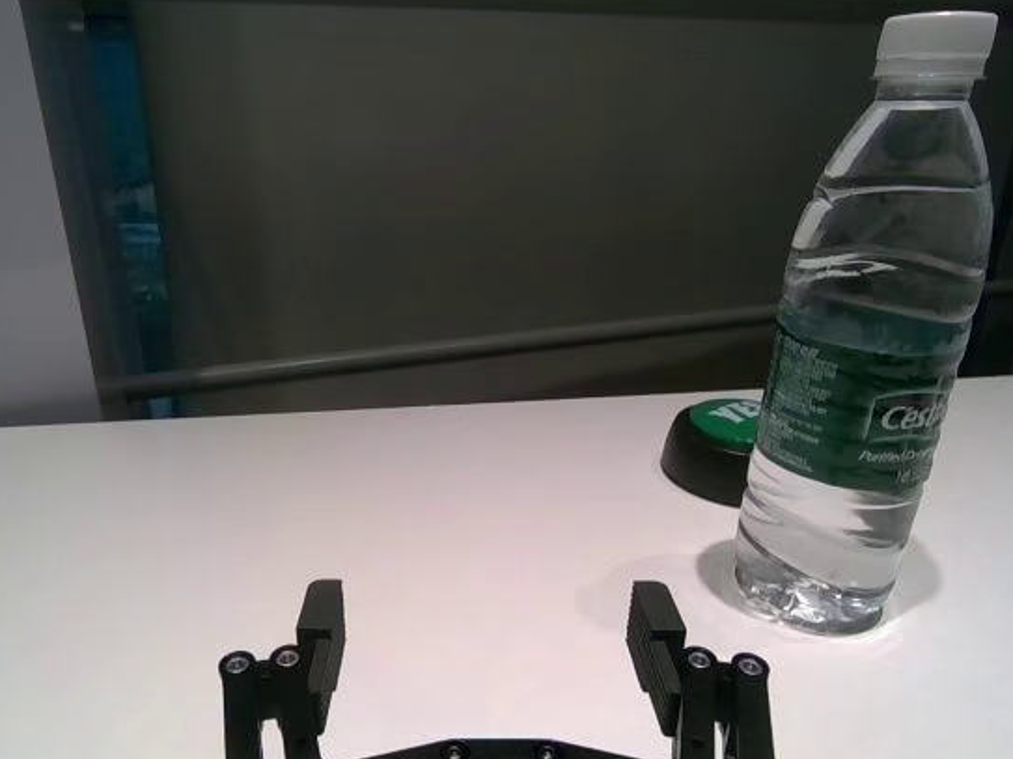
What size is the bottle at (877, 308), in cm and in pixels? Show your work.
Physical size ~ 22.8 cm
Edge pixels: (809, 628), (941, 14)
Size in pixels = sqrt((941 - 809)**2 + (628 - 14)**2) = 628 px
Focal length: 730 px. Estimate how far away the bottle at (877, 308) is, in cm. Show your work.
Distance from the camera = focal length * physical size / size in pixels = 730 * 22.8 / 628 = 26.5 cm
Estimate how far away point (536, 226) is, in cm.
95.9
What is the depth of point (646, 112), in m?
0.939
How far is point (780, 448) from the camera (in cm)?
28.9
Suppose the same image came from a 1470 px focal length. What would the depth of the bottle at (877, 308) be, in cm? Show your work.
Distance from the camera = focal length * physical size / size in pixels = 1470 * 22.8 / 628 = 53.4 cm
